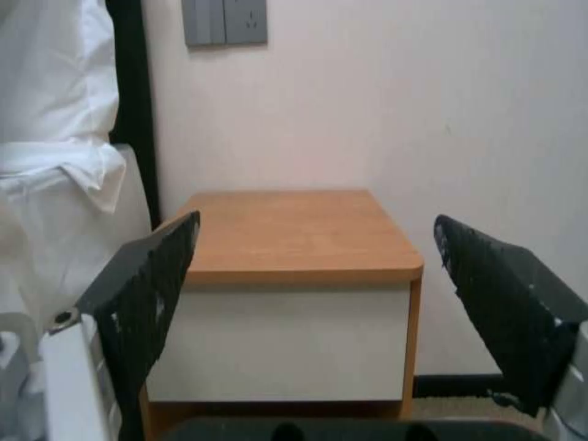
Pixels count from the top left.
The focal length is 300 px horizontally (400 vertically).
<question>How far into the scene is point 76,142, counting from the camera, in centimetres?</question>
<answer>44.5 cm</answer>
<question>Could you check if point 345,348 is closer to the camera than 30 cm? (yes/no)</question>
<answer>no</answer>
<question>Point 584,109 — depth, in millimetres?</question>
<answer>623 mm</answer>
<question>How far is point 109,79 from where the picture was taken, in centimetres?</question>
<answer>50.2 cm</answer>
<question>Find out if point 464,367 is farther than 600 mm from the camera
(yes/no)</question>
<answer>yes</answer>
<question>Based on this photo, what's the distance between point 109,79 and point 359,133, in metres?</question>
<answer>0.482 m</answer>
